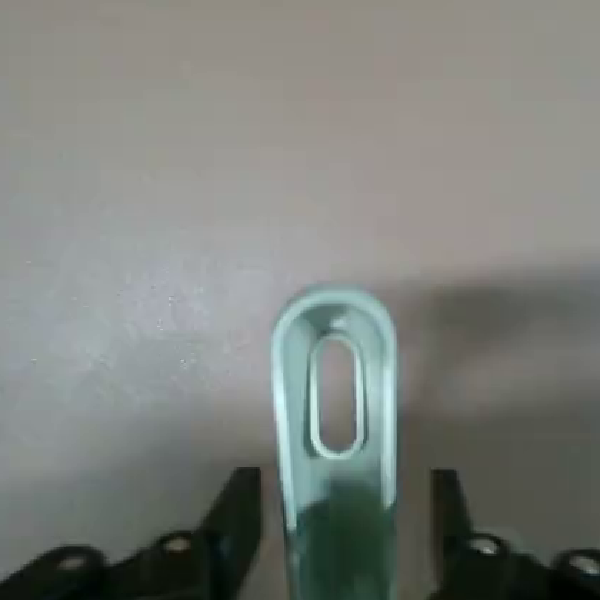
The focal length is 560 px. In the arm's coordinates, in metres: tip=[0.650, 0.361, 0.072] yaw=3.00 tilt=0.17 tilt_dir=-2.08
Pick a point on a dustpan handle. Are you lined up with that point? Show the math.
Dustpan handle: at (335, 420)
Spot straight below the gripper: (347, 494)
Offset right in the image ~ -0.006 m
Offset up in the image ~ 0.010 m
Image right, in the arm's axes = (cos(yaw), sin(yaw)) = (cos(3.00), sin(3.00)) = (-0.990, 0.141)
Image up, in the arm's axes = (-sin(yaw), cos(yaw)) = (-0.141, -0.990)
Move = offset right * image right + offset up * image up = -0.006 * (-0.990, 0.141) + 0.010 * (-0.141, -0.990) = (0.005, -0.011) m
Goal = tip + move = (0.650, 0.361) + (0.005, -0.011) = (0.655, 0.350) m
Distance to move = sqrt(0.005**2 + (-0.011)**2) = 0.012 m
Lined up (within 0.02 m)? 0.012 < 0.02, so yes
